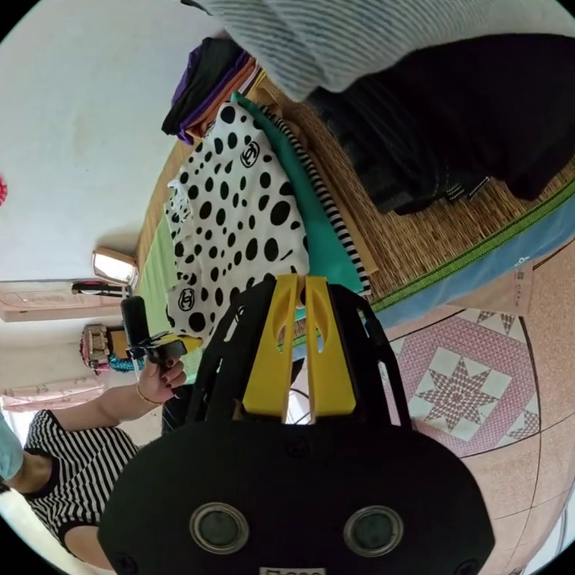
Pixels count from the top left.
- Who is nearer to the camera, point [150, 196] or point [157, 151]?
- point [157, 151]
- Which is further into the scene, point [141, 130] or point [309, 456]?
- point [141, 130]
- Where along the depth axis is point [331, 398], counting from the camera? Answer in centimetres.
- approximately 6.3 cm
